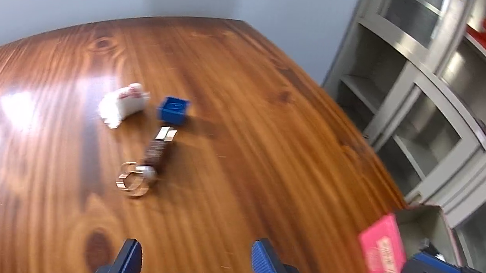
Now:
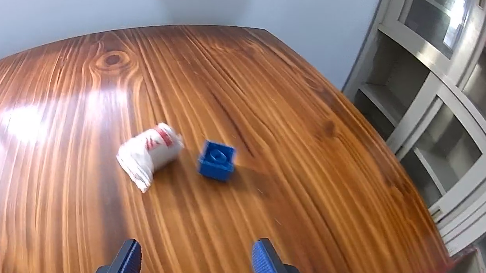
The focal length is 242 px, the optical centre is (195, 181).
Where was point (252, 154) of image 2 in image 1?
[207, 110]
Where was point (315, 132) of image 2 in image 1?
[268, 97]
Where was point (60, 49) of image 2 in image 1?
[58, 36]
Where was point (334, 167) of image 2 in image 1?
[284, 124]
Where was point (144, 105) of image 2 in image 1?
[124, 76]
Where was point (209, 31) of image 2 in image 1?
[190, 21]
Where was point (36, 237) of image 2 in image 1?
[30, 166]
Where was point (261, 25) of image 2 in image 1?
[241, 18]
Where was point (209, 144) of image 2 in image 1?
[169, 98]
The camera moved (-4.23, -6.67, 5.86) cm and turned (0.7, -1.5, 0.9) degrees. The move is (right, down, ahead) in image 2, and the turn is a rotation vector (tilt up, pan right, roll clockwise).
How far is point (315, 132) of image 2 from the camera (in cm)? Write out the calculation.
Match in image 1: (268, 97)
Lens distortion: too large to triangulate
Estimated depth ≈ 32.2 cm
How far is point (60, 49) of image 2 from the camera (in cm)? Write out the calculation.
Match in image 1: (58, 36)
Lens distortion: too large to triangulate
Estimated depth ≈ 42.6 cm
